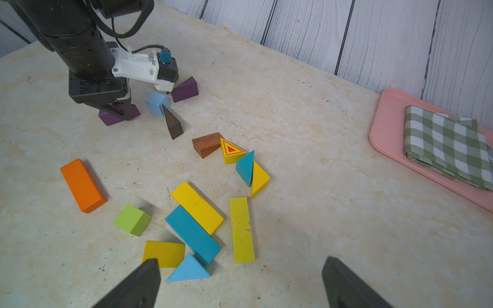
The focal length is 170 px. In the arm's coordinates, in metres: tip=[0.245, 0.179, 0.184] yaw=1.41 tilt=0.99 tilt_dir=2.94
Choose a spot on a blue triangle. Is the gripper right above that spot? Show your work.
Blue triangle: pixel (188, 270)
Going straight down, the gripper lands at: (235, 267)
Error right in the picture: about -0.059 m
Error up in the picture: about -0.004 m
Picture right, in the arm's axes = (cos(yaw), sin(yaw)) = (cos(1.41), sin(1.41)) = (0.160, 0.987)
Picture up, in the arm's axes = (-sin(yaw), cos(yaw)) = (-0.987, 0.160)
Move = error right * picture right + error up * picture up = -0.059 * (0.160, 0.987) + (-0.004) * (-0.987, 0.160) = (-0.005, -0.059) m
New position = tip + move = (0.245, 0.179) + (-0.005, -0.059) = (0.240, 0.120) m
Distance to move = sqrt((-0.005)^2 + (-0.059)^2) = 0.059 m
Lined up (within 0.02 m)? 0.059 >= 0.02, so no
